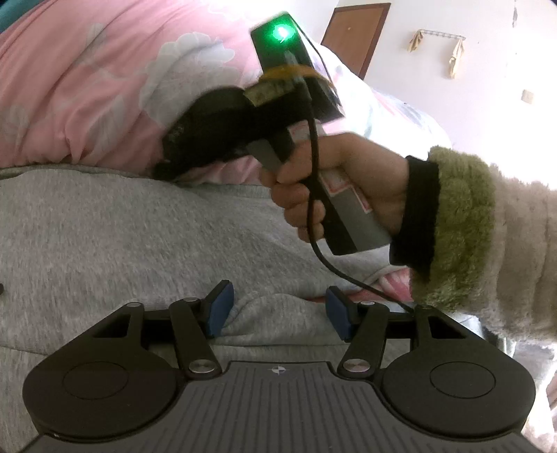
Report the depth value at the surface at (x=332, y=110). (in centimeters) 16.9 centimeters.
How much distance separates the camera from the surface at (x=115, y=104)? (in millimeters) 186 millimeters.
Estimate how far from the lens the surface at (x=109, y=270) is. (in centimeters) 12.0 centimeters.
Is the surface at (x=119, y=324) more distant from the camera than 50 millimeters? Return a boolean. True
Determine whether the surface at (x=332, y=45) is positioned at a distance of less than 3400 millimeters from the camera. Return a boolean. True
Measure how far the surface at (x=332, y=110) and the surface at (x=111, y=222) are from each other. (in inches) 7.1 inches.
